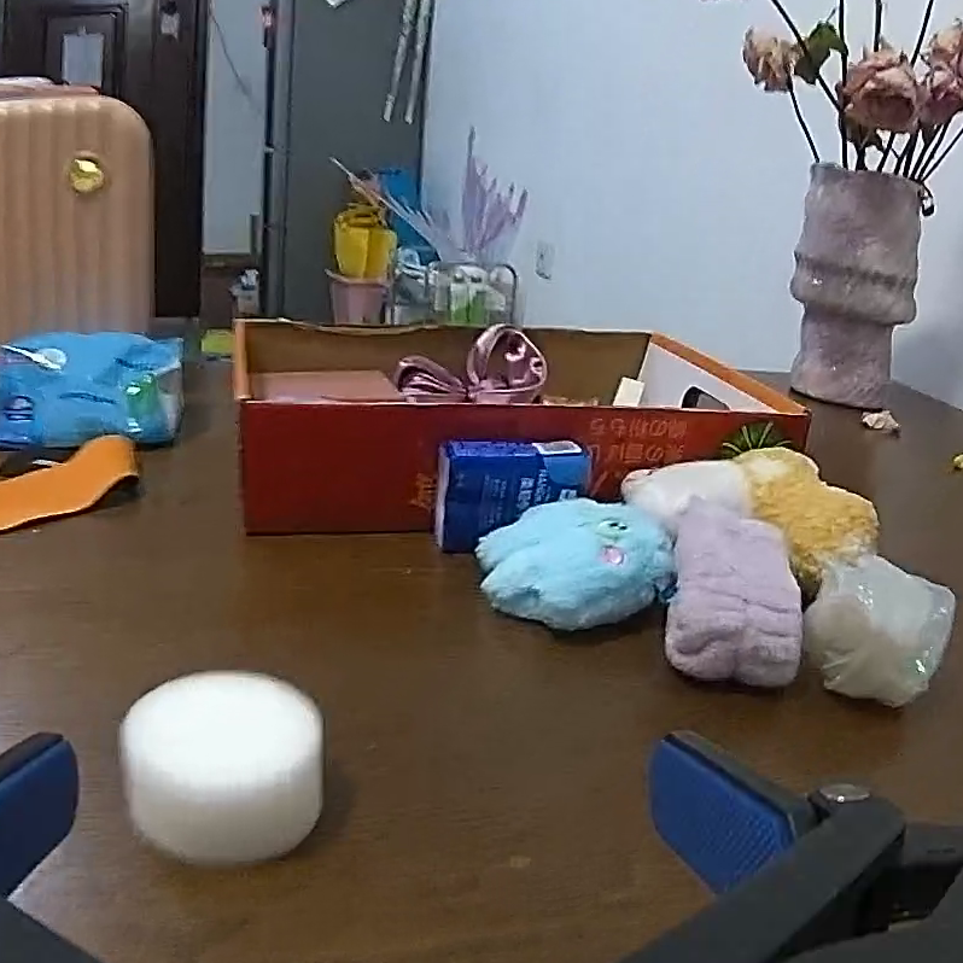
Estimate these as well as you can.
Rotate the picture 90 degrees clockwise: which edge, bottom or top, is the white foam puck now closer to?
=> Top
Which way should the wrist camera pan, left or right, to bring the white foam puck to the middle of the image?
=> Left
